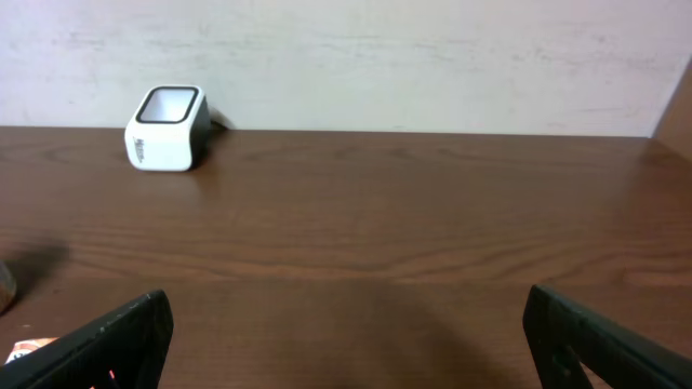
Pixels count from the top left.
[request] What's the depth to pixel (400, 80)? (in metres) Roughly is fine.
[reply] 0.56m.
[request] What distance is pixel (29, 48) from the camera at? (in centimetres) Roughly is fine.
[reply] It's about 55cm away.
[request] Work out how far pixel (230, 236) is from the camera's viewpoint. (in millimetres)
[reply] Looks like 372mm.
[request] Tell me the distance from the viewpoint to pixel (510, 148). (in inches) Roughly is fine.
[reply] I'd say 22in.
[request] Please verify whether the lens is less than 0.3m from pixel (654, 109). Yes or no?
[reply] no
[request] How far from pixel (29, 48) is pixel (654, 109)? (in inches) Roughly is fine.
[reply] Around 40in, point to point.
